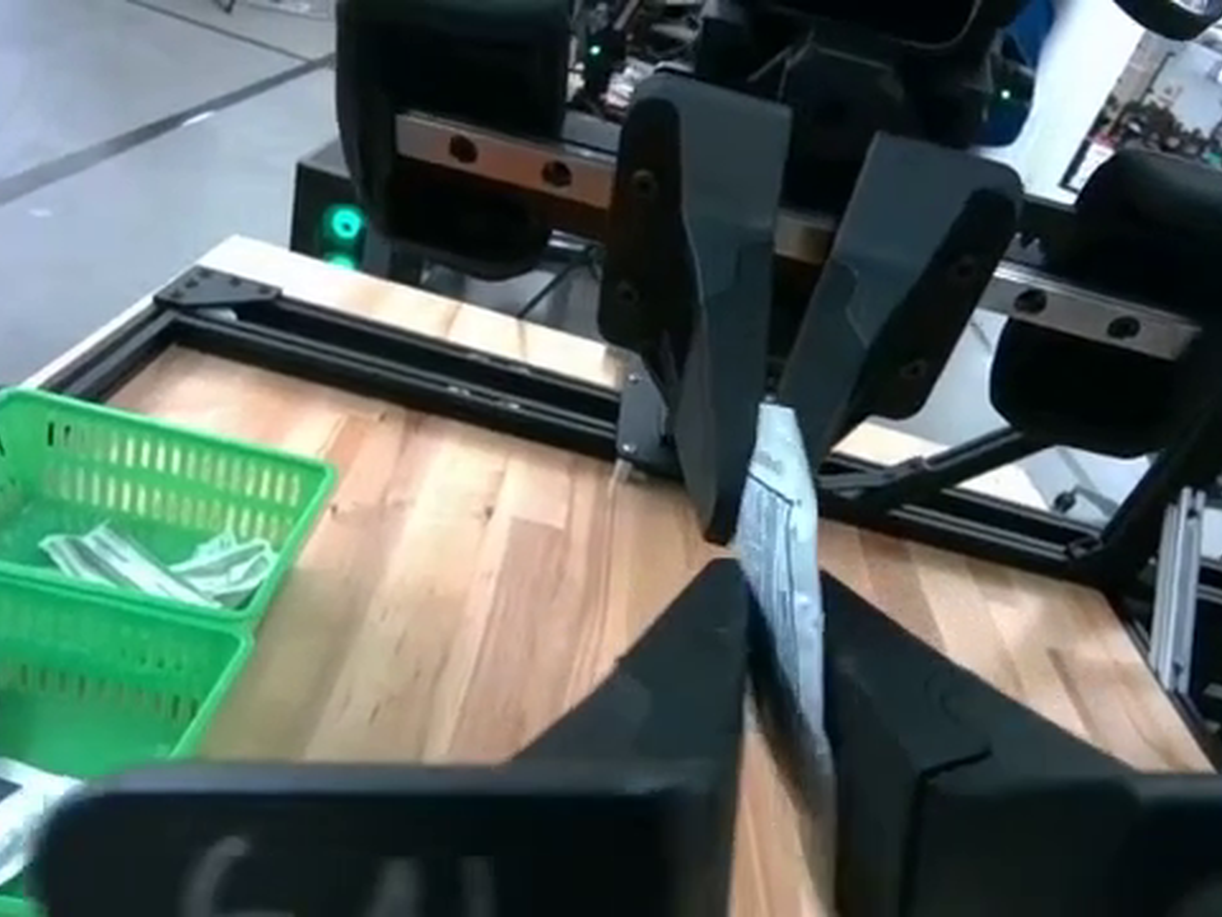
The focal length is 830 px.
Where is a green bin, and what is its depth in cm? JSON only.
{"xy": [110, 673], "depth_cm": 33.5}
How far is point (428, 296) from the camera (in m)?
0.75
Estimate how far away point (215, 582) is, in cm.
39.8
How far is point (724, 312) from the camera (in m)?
0.14
